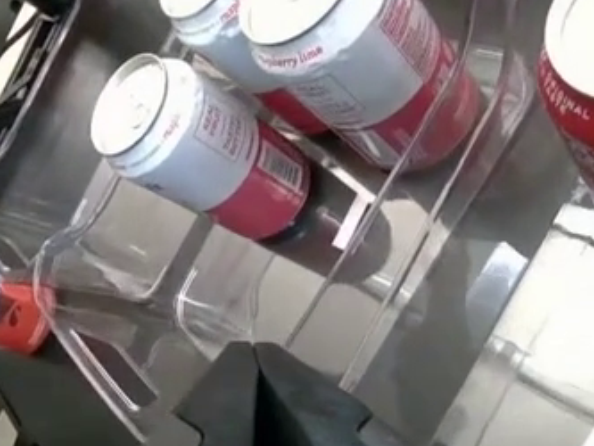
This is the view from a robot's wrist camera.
Can you estimate how far the surface at (420, 377) is from the surface at (559, 443)?
1) 63 mm
2) 31 mm
1)
Can you estimate how far the surface at (239, 313) is from the surface at (446, 412)?
1) 139 mm
2) 75 mm
1)
Can you estimate how far the surface at (571, 179) is from the surface at (332, 293)?
1) 59 mm
2) 126 mm
2)
